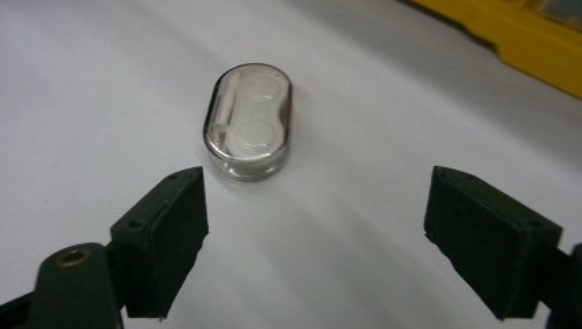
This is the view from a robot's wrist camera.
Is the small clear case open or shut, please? It is shut.
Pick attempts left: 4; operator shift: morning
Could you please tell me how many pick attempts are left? 4 pick attempts
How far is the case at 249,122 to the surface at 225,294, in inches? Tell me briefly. Around 2.9 in.
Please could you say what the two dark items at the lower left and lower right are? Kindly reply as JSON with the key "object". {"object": "gripper fingers"}
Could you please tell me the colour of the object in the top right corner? The object in the top right corner is yellow.
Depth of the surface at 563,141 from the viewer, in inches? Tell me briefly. Depth: 6.0 in.
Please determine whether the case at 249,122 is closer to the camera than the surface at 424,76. yes
